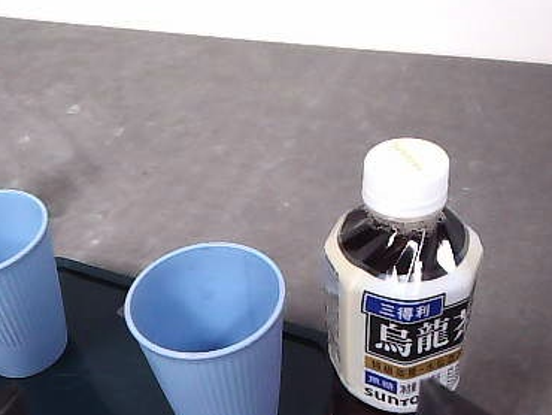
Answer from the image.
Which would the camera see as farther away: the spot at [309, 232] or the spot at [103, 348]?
The spot at [309, 232].
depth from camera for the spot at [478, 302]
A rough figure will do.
47cm.
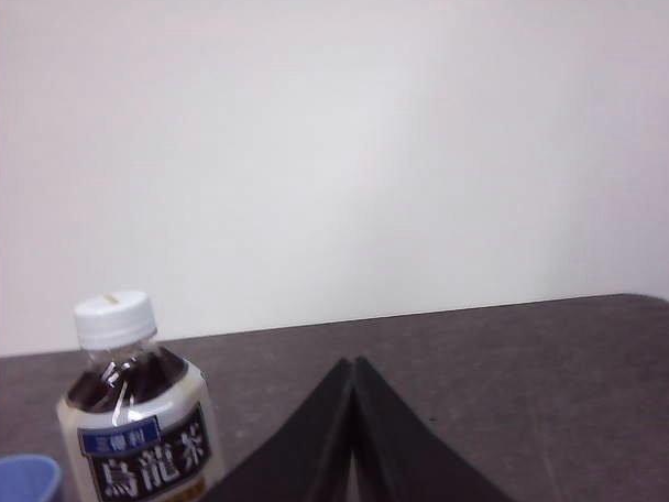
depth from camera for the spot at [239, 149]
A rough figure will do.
69cm.
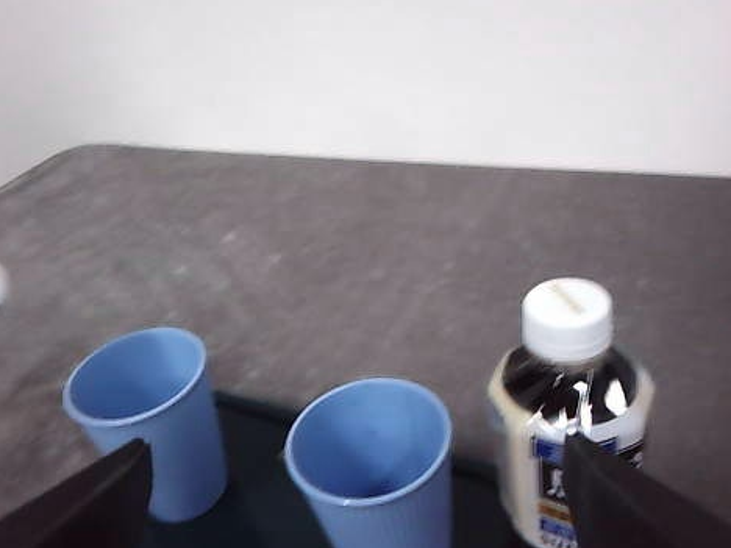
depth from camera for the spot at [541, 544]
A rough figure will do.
29cm.
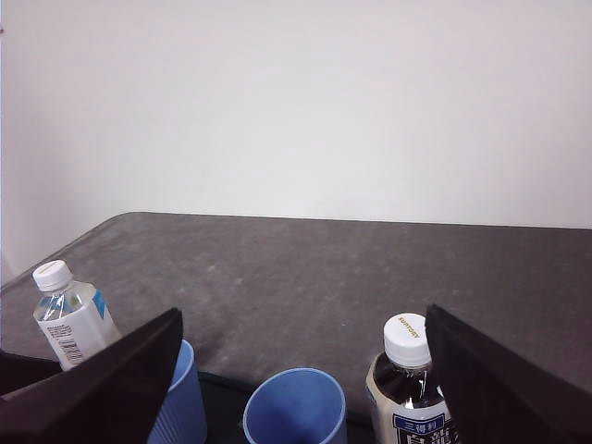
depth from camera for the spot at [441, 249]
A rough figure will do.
68cm.
